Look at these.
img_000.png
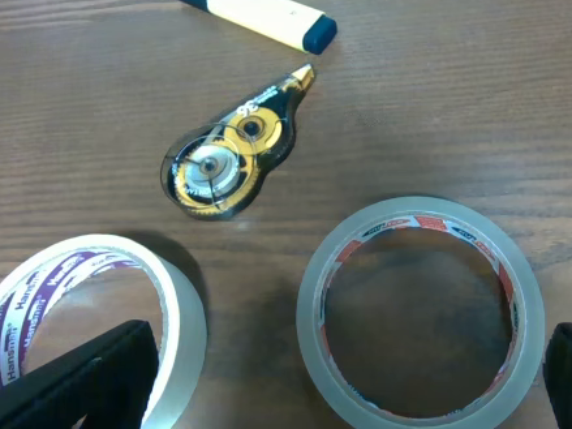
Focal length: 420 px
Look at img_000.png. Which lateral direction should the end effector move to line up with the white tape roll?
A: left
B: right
B
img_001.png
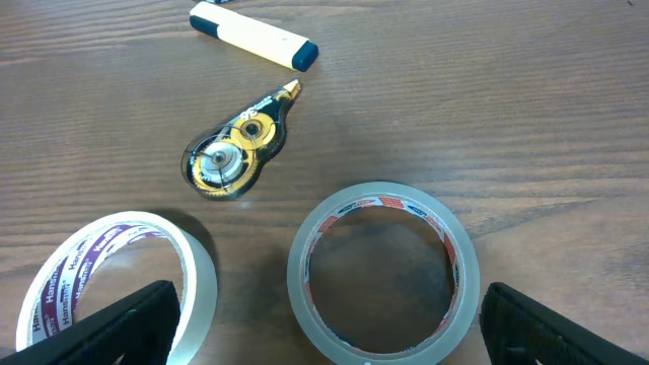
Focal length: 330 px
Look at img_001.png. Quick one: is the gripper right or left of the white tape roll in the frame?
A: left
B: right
B
